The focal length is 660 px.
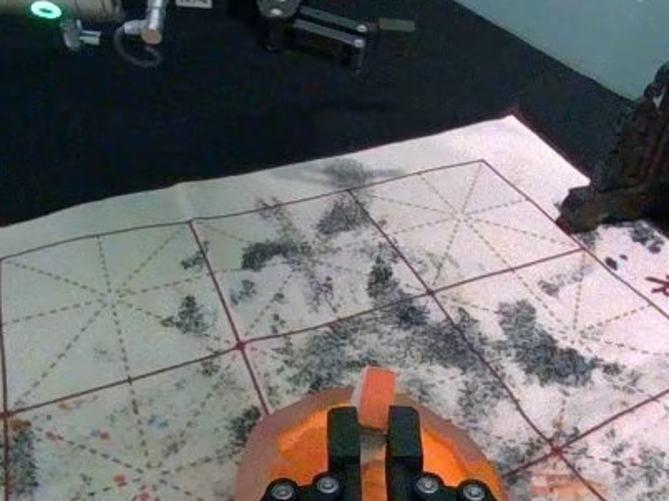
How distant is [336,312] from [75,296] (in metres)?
0.126

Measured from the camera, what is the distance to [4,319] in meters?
0.304

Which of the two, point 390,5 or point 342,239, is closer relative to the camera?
point 342,239

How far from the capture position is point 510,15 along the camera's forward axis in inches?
23.89

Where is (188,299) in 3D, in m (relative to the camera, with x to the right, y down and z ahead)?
(-0.071, 0.023, 0.319)

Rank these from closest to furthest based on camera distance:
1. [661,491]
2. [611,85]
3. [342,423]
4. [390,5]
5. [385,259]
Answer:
1. [342,423]
2. [661,491]
3. [385,259]
4. [611,85]
5. [390,5]

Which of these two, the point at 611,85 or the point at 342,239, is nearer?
the point at 342,239

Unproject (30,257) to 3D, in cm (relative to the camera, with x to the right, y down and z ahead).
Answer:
(-15.7, 0.4, 33.8)

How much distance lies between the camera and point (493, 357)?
295 millimetres

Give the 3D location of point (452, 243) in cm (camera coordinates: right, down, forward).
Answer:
(6.5, -0.4, 35.9)

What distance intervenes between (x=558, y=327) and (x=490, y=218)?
0.290 feet

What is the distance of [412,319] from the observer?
0.313 metres

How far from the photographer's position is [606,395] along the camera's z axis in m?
0.274

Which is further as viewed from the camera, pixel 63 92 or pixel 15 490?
pixel 63 92

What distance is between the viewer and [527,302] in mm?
322

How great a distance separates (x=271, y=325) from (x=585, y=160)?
25.0cm

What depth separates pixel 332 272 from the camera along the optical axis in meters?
0.338

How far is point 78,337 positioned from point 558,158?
1.025ft

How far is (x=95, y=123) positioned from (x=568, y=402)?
1.148ft

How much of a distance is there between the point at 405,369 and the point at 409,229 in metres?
0.100

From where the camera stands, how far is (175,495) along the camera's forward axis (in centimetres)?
24.2

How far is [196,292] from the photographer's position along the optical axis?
323mm

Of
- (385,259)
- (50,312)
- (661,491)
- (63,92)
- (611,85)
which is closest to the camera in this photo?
(661,491)
